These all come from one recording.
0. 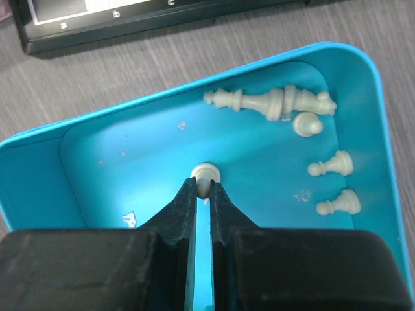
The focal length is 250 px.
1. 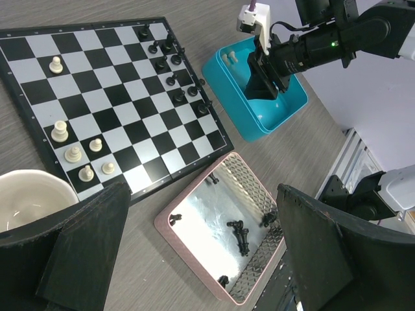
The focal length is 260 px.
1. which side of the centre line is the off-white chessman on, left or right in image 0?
Right
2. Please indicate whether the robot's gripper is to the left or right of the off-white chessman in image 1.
Right
